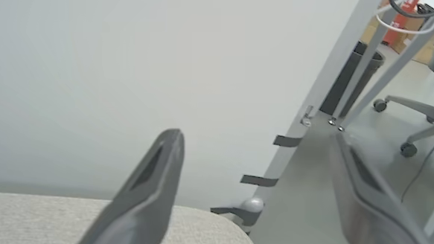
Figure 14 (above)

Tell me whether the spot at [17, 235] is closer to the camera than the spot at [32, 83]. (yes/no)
Yes

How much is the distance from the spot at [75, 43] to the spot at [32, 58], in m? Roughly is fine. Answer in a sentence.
The straight-line distance between the spot at [75, 43] and the spot at [32, 58] is 0.05m.

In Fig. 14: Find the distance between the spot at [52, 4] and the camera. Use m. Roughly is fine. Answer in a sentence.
The camera is separated from the spot at [52, 4] by 0.37m.

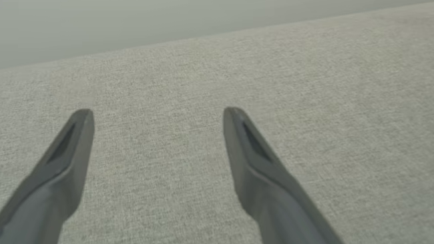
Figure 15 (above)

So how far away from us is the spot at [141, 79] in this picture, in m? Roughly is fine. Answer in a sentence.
The spot at [141, 79] appears at a camera distance of 0.27m.

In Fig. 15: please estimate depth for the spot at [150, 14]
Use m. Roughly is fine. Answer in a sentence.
The camera is separated from the spot at [150, 14] by 0.47m.

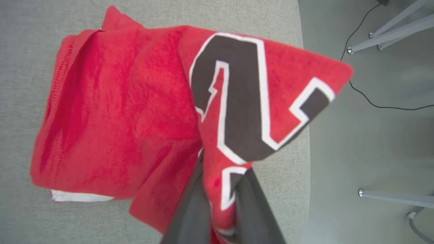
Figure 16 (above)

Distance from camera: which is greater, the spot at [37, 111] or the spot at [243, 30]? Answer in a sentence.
Between the spot at [37, 111] and the spot at [243, 30], the object deeper in the scene is the spot at [243, 30].

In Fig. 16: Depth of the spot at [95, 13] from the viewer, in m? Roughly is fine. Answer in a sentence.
Looking through the camera, the spot at [95, 13] is about 0.18m away.

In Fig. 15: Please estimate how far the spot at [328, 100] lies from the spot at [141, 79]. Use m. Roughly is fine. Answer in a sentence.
The actual distance between the spot at [328, 100] and the spot at [141, 79] is close to 0.14m.

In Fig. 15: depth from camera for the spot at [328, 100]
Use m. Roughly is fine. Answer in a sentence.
The depth at the spot at [328, 100] is 0.25m.

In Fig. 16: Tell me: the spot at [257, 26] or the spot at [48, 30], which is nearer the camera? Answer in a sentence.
In the depth comparison of the spot at [257, 26] and the spot at [48, 30], the closer one is the spot at [48, 30].

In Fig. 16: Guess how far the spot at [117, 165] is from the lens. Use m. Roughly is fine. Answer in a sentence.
The distance from the camera to the spot at [117, 165] comes out to 0.15m.

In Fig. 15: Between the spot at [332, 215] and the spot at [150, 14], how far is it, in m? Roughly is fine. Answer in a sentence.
In the real scene, the spot at [150, 14] and the spot at [332, 215] are separated by 0.39m, point to point.

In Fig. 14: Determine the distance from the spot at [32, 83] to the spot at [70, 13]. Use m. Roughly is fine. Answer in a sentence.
The estimated distance from the spot at [70, 13] to the spot at [32, 83] is 0.09m.

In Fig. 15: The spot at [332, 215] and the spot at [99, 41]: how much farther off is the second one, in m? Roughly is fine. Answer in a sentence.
Subtracting the depth of the spot at [332, 215] from that of the spot at [99, 41] gives 0.30m.

